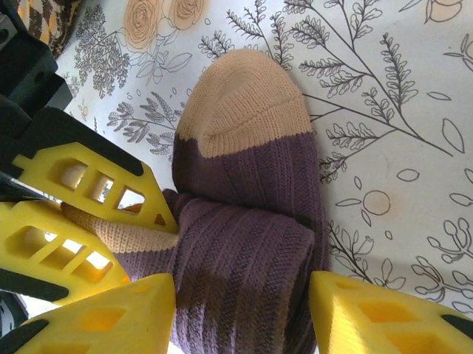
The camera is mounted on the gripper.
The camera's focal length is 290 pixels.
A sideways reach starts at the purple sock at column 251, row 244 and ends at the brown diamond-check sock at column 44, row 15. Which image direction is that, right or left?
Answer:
left
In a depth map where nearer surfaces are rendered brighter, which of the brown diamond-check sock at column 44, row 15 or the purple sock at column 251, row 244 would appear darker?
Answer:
the brown diamond-check sock
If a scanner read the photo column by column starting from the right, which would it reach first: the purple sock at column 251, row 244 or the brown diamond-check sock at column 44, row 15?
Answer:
the purple sock
